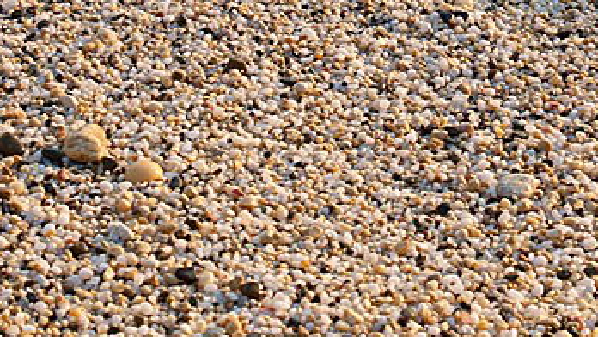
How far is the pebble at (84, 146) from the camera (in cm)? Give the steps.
Edges: (60, 144), (109, 144)
True span ≈ 2.1 cm
Span in the image = 109 - 60 = 49 px
Focal length ≈ 2860 px
Distance from the camera = focal length × true span / span in the image = 2860 × 2.1 / 49 = 122.6 cm
